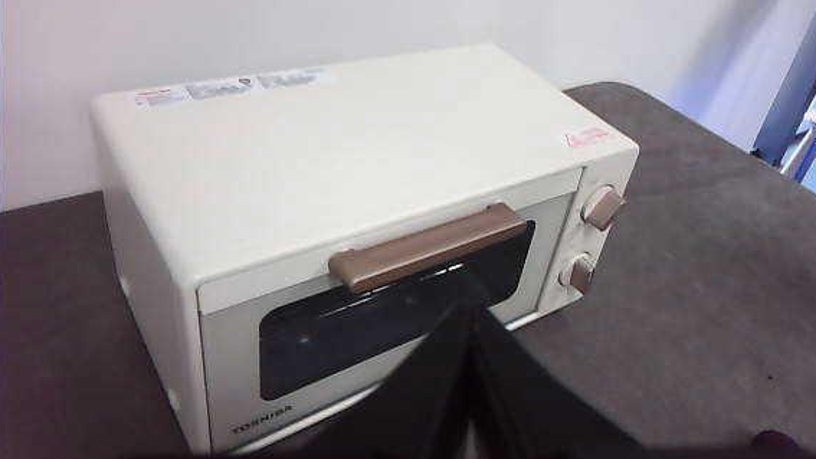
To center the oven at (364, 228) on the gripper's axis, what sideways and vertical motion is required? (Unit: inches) Left: 2.5 inches and down: 3.3 inches
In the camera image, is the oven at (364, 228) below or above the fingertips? Above
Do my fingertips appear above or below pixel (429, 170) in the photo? Below
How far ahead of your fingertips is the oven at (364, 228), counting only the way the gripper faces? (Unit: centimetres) 25.3 centimetres
